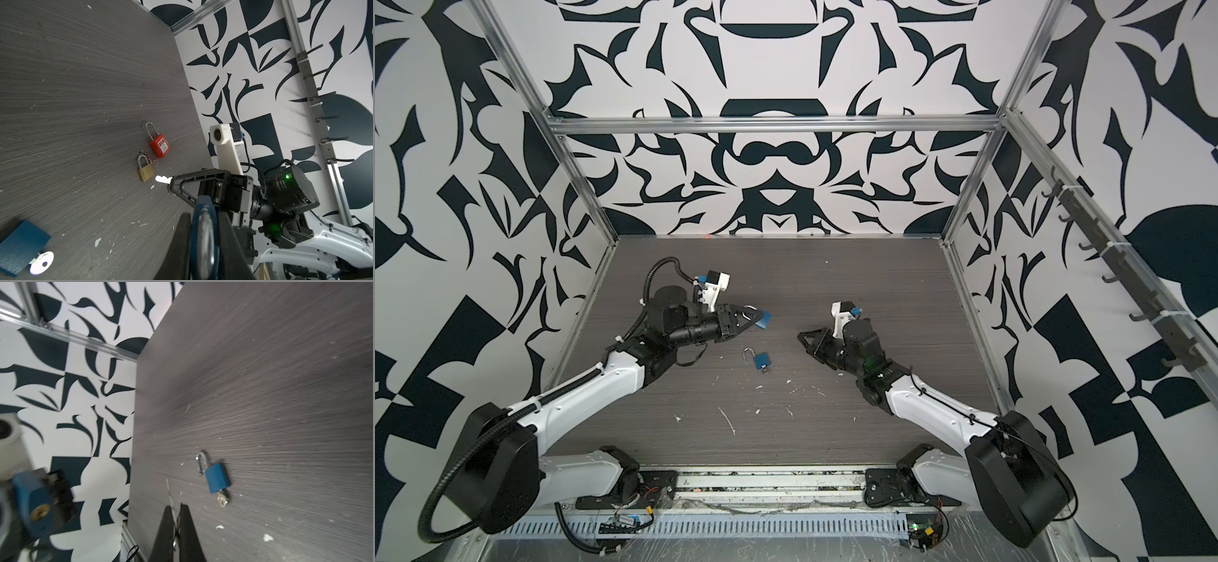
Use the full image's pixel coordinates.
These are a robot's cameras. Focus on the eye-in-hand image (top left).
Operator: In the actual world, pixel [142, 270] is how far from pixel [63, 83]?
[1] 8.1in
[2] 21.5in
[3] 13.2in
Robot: 3
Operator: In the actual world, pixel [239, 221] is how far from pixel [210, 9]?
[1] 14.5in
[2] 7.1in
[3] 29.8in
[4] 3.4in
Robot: 3
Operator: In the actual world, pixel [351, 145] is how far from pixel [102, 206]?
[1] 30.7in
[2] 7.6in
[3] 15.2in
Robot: 1
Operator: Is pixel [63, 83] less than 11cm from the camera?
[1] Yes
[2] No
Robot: 2
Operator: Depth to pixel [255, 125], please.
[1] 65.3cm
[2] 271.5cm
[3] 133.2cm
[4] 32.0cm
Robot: 1
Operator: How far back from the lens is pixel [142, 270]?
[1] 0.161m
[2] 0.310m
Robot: 2
